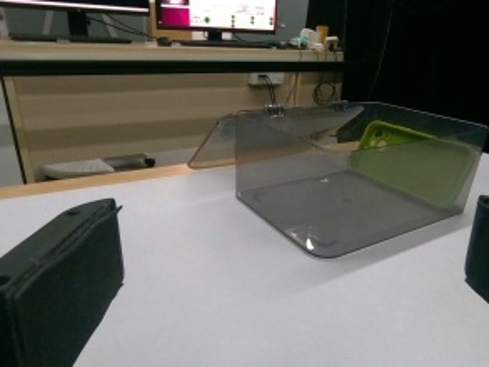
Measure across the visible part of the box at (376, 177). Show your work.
Actual span ~ 25.2 cm
Opposite edges: (237, 188), (474, 170)
Apparent span = sqrt((474 - 237)**2 + (188 - 170)**2) = 238 px
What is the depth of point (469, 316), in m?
0.252
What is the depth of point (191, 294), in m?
0.263
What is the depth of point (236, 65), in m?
1.207
